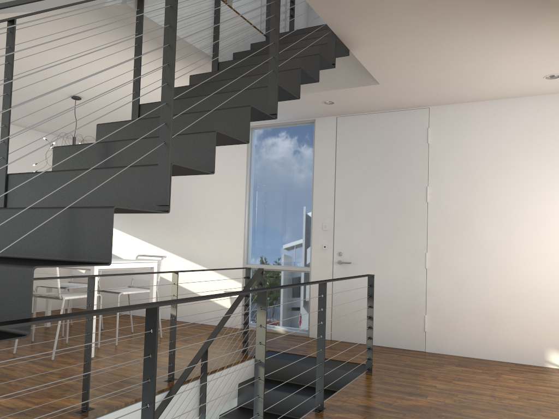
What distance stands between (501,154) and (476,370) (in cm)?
179

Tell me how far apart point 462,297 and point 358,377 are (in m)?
1.37

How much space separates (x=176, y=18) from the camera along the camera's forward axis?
1.64 metres

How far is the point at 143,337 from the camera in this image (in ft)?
14.8

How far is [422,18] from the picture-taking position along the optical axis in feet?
8.92

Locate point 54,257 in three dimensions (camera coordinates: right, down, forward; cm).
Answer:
(-69, 11, 149)

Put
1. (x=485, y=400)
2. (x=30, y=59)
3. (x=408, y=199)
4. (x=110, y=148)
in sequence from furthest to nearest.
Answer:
1. (x=408, y=199)
2. (x=30, y=59)
3. (x=485, y=400)
4. (x=110, y=148)

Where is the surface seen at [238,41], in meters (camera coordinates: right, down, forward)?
(-0.31, -1.37, 3.68)

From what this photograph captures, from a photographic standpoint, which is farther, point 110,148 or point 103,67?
point 103,67

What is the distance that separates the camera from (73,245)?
57.3 inches

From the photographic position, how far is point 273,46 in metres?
2.31

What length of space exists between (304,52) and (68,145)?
1.59 meters

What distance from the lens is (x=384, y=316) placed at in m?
4.46

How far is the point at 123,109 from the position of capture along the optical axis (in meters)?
4.82

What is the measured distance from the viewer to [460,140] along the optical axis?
4243mm

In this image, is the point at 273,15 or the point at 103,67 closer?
the point at 273,15

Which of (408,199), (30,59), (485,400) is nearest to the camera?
(485,400)

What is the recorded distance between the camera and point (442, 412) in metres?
2.69

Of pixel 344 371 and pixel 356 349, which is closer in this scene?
pixel 344 371

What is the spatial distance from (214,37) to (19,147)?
3495 mm

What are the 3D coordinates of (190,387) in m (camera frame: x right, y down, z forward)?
(-0.59, 1.09, 3.19)

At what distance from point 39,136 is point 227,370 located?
407 centimetres

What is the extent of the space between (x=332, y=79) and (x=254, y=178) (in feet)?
5.25
